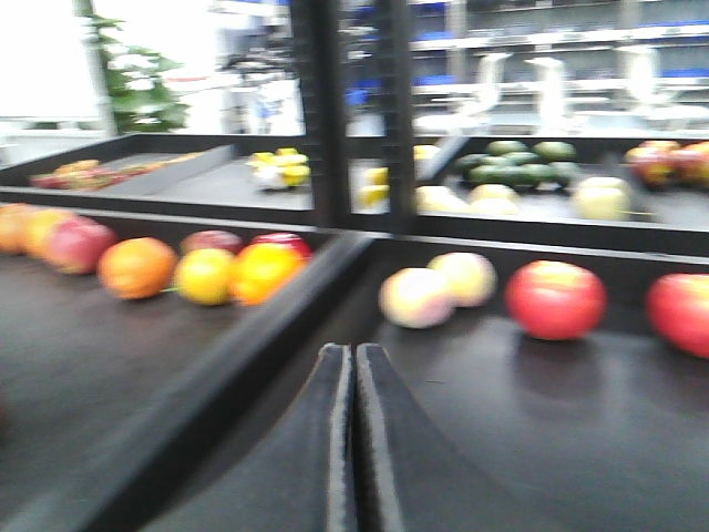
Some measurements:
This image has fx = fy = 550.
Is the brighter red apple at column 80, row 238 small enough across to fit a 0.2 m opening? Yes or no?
Yes
